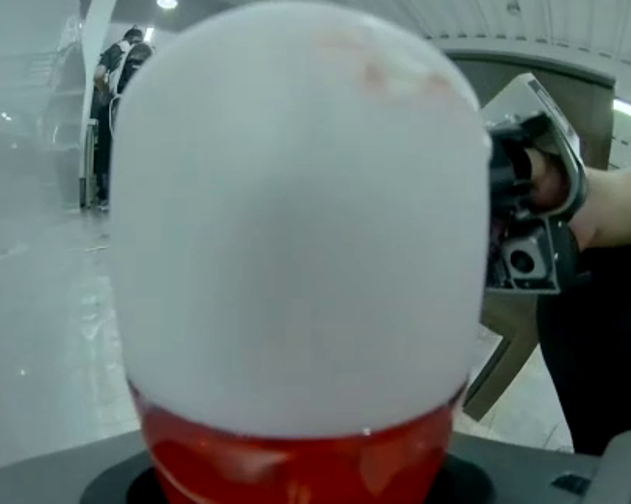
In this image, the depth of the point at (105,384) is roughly 10.3 inches.
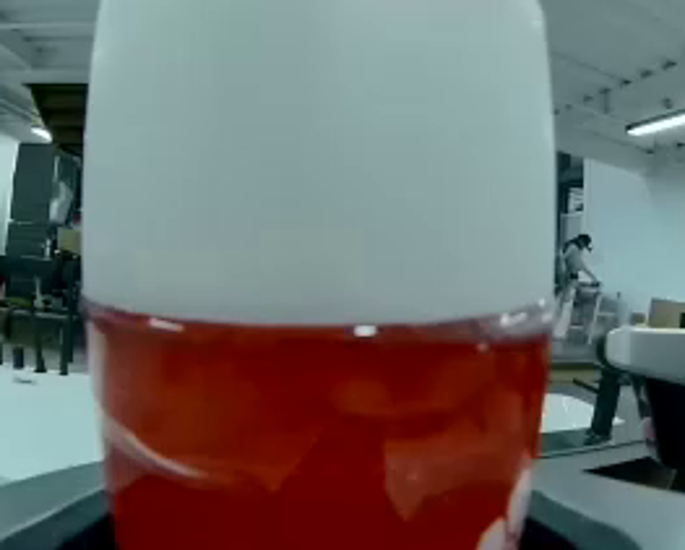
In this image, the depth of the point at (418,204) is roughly 2.4 inches.
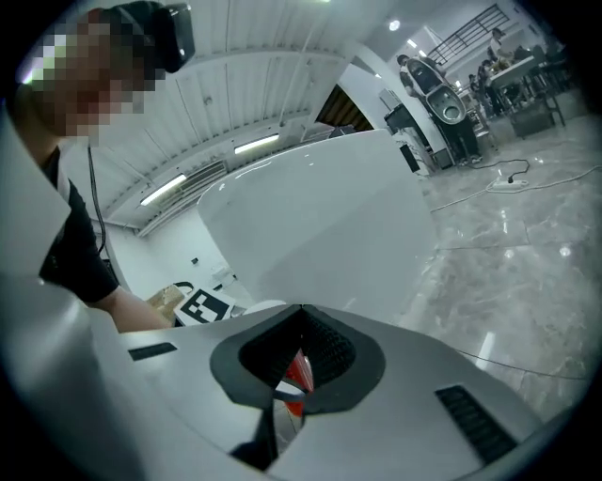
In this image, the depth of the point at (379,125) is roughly 91.3 inches.
